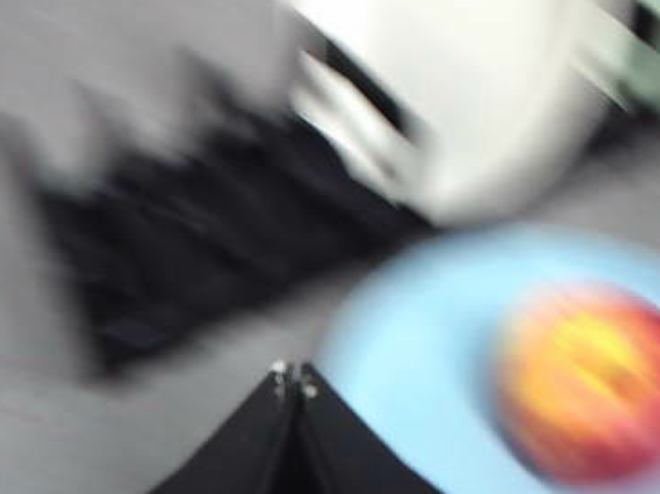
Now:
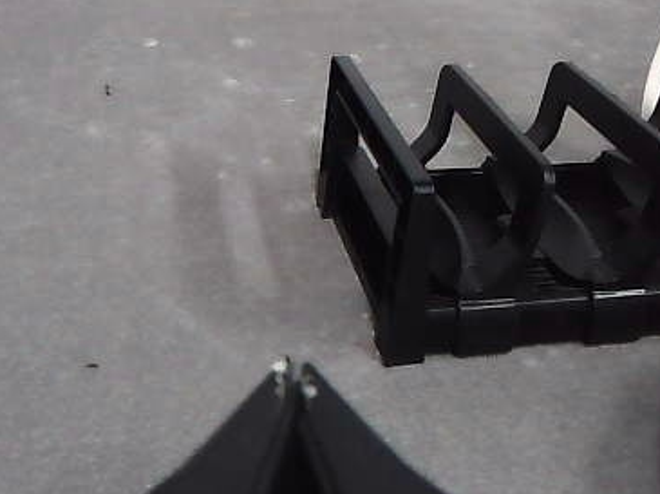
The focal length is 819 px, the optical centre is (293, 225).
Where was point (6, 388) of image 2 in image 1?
out of view
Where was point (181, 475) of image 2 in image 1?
on the gripper
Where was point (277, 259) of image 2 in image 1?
out of view
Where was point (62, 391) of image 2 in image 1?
out of view
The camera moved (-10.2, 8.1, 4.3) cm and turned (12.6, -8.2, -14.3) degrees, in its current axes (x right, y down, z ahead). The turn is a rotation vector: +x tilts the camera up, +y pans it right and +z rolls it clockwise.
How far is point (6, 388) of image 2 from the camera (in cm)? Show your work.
Same point in image 1: out of view, so can't triangulate
Depth by eye ≈ 28.6 cm
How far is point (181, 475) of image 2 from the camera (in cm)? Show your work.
Same point in image 1: it moves with the camera, so can't triangulate
Depth by eye ≈ 9.3 cm
